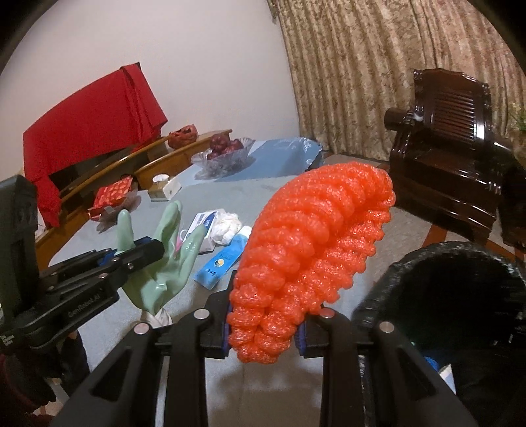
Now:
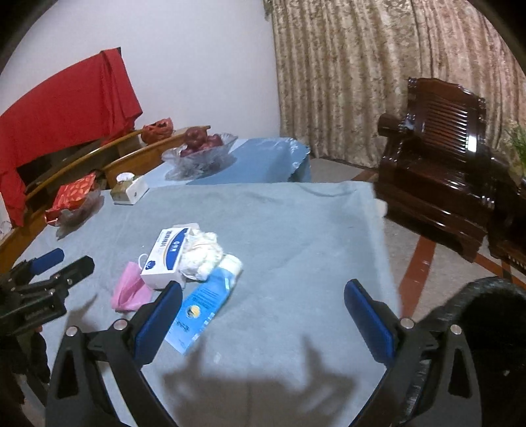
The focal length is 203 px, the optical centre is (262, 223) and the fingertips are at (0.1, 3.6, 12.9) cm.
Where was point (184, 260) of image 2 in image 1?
[214, 230]
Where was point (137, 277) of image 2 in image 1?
[179, 245]
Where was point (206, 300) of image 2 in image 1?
[228, 255]
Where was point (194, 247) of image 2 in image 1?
[221, 221]
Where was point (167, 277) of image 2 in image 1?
[201, 242]
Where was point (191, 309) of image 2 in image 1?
[217, 261]
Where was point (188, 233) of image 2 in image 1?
[217, 214]
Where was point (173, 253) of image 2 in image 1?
[206, 227]
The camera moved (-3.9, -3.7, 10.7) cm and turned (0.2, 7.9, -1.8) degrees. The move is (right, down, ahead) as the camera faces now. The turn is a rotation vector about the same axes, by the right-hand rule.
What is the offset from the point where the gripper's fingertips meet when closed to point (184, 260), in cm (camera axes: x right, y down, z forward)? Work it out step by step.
Same point in image 1: (214, 230)
Lens distortion: too large to triangulate
Estimated depth ≈ 23.7 cm
Right of the camera ≈ -9.8 cm
Down from the camera ≈ 4.6 cm
From the fingertips = (right, down, depth) − fingertips = (-9.8, 4.6, 23.7) − (0.1, 3.6, 12.9) = (-9.9, 1.0, 10.8) cm
Between the fingers? no
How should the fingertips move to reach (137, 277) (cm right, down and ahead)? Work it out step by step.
Same point in image 1: (179, 245)
Lens distortion: too large to triangulate
Estimated depth ≈ 23.6 cm
Right of the camera ≈ -17.4 cm
Down from the camera ≈ 7.5 cm
From the fingertips = (right, down, depth) − fingertips = (-17.4, 7.5, 23.6) − (0.1, 3.6, 12.9) = (-17.5, 3.9, 10.7) cm
Between the fingers? no
